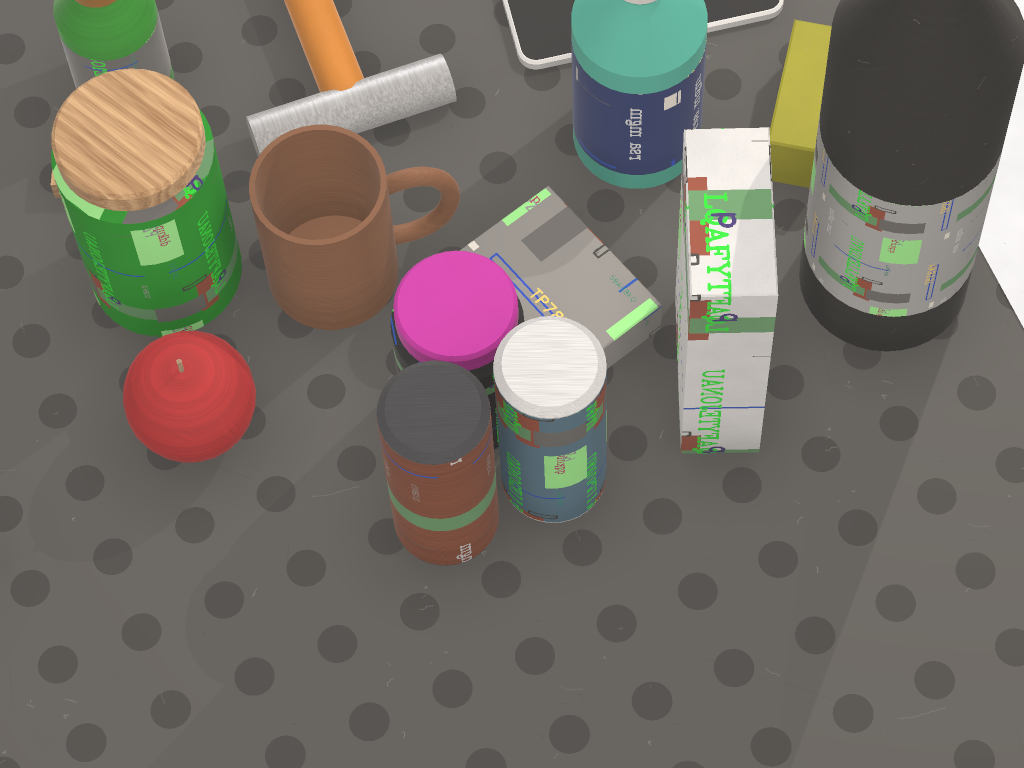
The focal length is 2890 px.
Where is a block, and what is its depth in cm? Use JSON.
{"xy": [799, 104], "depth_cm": 151.2}
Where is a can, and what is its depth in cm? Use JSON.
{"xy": [439, 461], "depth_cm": 133.1}
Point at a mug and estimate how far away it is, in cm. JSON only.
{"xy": [327, 203], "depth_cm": 152.1}
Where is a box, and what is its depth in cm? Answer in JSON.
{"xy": [725, 288], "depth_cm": 131.4}
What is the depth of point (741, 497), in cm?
146.1
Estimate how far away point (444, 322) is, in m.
1.381
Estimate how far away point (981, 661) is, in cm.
142.0
